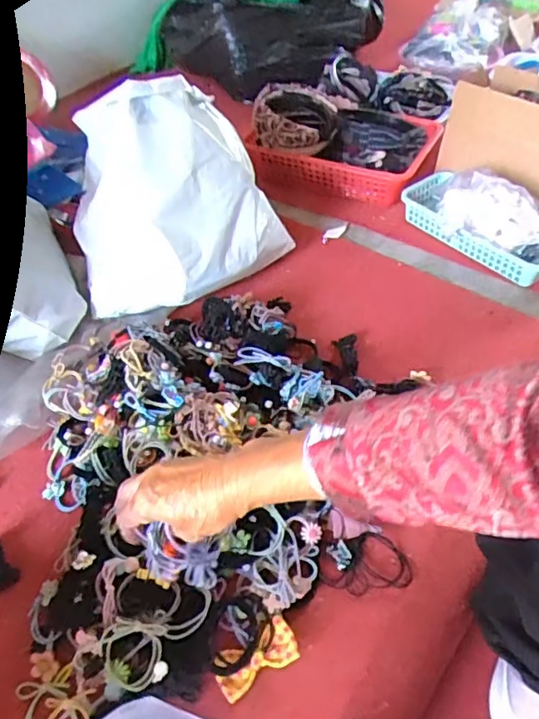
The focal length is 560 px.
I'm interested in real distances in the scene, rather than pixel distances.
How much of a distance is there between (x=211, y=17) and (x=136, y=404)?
1.001 m

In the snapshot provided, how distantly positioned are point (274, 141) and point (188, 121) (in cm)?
35.1

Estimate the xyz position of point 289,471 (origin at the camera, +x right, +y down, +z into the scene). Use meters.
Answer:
(0.013, 0.077, 0.384)

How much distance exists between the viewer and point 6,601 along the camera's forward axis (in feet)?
1.730

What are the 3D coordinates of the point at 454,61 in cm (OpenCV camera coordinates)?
(43.4, -69.9, 130.7)

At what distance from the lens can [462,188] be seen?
84.3cm

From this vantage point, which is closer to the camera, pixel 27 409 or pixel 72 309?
pixel 27 409

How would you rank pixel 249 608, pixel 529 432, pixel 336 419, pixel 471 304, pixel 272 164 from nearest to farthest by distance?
pixel 529 432
pixel 336 419
pixel 249 608
pixel 471 304
pixel 272 164

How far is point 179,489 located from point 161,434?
0.161 meters

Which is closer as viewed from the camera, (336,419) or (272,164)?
(336,419)

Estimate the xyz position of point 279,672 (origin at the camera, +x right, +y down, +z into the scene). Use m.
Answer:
(0.008, 0.268, 0.476)

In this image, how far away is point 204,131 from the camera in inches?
28.40

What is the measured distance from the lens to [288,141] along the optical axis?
101.5 centimetres

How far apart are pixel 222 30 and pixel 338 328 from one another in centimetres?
82.9

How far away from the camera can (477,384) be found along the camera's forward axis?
30.1 centimetres

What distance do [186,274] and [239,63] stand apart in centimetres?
77.3

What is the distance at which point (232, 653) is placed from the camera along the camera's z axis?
1.579 feet

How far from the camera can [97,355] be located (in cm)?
72.2

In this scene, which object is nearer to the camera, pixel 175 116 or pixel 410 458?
pixel 410 458

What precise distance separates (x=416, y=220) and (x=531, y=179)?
198mm

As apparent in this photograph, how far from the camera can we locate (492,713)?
0.588 m

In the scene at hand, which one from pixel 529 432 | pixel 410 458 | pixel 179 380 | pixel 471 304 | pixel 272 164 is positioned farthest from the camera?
pixel 272 164

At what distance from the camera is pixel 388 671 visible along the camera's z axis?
0.489 meters
